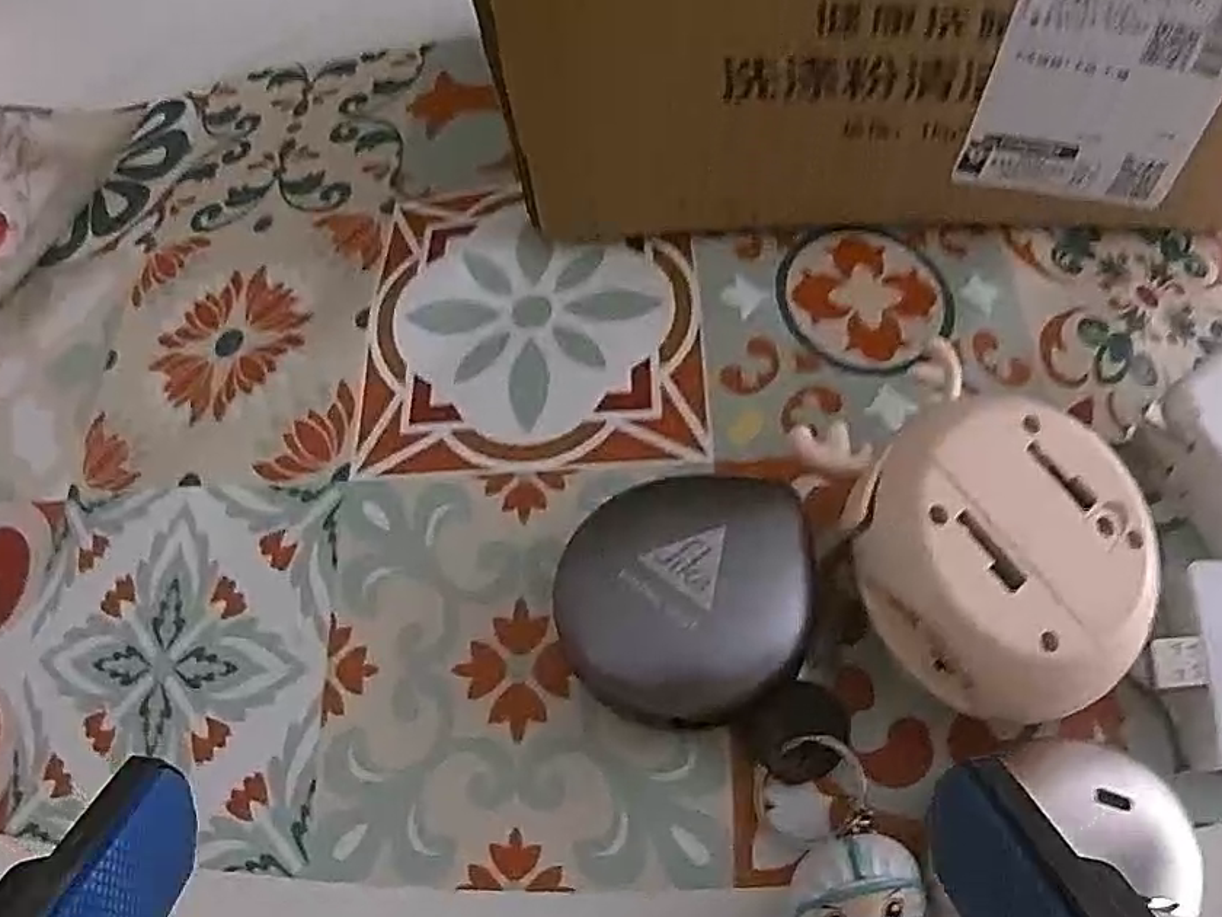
(1) The dark grey case @ <688, 582>: how wide? (Unit: cm) Return JSON.
Solution: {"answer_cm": 5.2}
